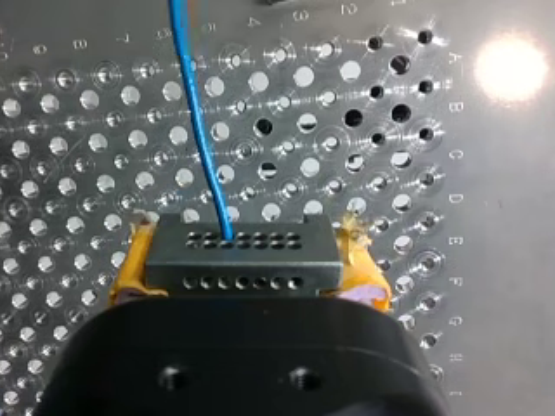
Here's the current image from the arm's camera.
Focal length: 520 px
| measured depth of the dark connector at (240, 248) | 5 inches. |
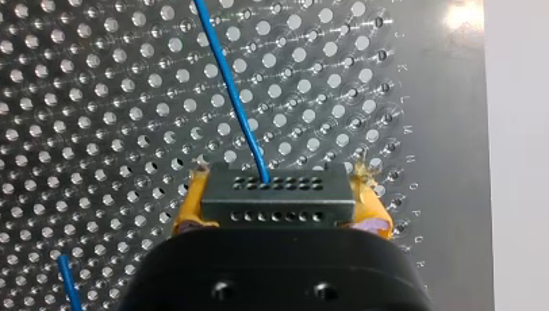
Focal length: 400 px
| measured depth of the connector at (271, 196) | 5 inches. |
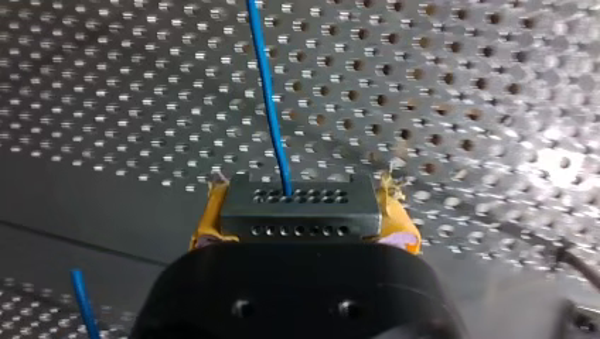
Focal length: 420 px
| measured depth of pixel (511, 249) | 11 inches. |
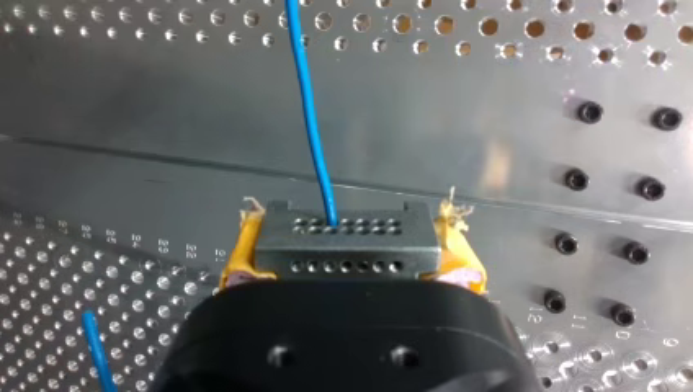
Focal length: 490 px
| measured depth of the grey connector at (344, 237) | 5 inches. |
